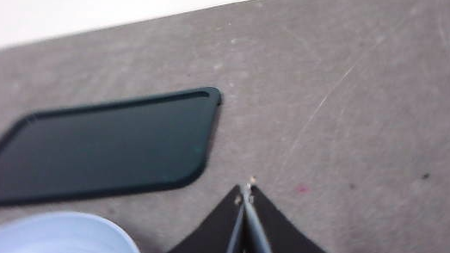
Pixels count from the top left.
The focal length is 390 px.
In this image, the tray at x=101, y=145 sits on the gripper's left.
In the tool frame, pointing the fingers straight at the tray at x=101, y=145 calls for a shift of 0.150 m to the left and 0.099 m down.
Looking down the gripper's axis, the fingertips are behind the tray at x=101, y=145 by 0.265 m.
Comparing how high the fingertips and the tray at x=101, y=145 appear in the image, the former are lower.
